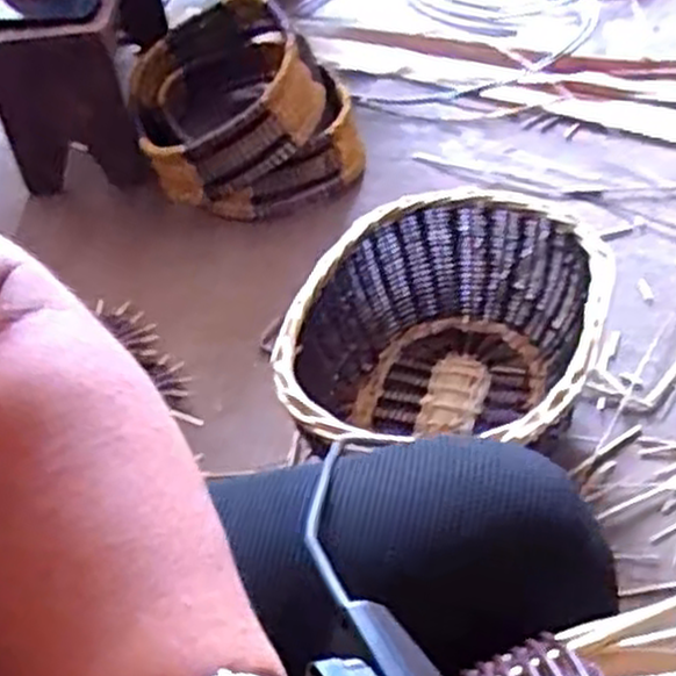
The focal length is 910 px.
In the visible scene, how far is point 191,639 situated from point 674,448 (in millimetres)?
889

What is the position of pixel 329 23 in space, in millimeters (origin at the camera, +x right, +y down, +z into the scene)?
(-19, -624, 1875)

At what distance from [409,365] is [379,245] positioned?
0.151 m

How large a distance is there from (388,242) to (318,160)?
301 millimetres

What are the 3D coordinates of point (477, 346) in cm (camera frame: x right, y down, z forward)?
(17.6, 1.2, 116.2)

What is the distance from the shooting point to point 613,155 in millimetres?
1468

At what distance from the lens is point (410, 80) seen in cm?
165.4

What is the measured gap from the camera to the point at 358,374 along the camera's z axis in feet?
3.662

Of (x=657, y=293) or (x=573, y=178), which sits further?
(x=573, y=178)

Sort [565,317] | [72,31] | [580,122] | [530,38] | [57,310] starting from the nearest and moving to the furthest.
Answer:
[57,310], [565,317], [72,31], [580,122], [530,38]

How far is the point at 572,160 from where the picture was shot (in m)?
1.459

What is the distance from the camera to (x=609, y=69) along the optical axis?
1.578 m

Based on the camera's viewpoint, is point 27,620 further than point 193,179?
No

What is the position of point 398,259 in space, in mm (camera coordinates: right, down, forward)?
(76, -97, 1163)

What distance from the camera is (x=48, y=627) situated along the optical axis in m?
0.236

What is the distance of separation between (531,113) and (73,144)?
763mm

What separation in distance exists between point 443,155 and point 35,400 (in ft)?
4.252

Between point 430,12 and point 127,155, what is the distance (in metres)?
0.733

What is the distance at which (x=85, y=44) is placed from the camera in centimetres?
137.0

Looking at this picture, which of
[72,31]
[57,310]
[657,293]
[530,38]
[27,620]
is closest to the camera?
[27,620]

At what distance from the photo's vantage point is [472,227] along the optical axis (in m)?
1.152

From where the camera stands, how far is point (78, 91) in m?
1.440

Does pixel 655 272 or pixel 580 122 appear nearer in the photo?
pixel 655 272
